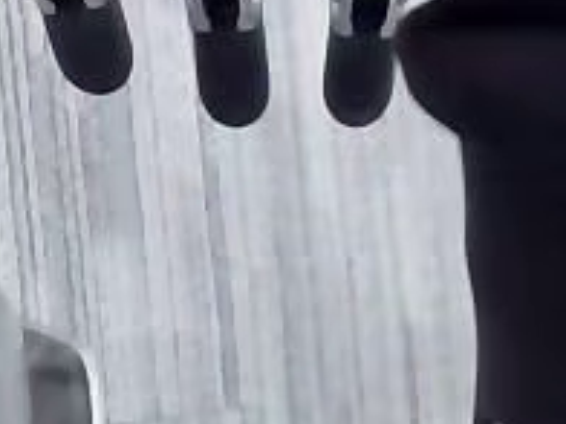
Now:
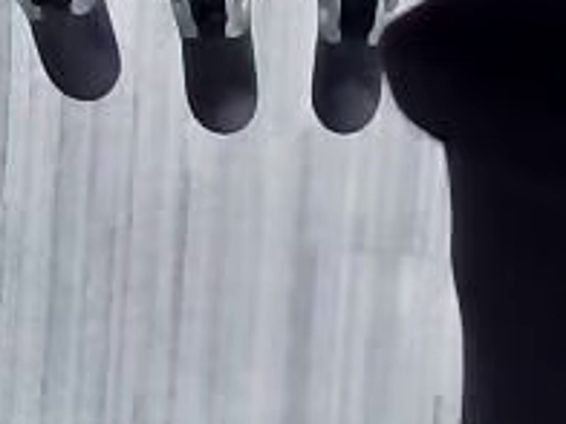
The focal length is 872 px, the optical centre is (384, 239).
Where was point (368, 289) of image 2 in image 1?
out of view
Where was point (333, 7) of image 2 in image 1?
on the gripper
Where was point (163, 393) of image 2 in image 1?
out of view
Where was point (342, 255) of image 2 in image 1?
out of view
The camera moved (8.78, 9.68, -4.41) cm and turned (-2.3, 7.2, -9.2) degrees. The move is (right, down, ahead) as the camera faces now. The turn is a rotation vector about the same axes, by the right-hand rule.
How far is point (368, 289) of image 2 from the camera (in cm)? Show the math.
In image 1: out of view, so can't triangulate
Depth ≈ 80.6 cm
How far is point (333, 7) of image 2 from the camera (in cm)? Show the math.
In image 1: it moves with the camera, so can't triangulate
Depth ≈ 13.8 cm
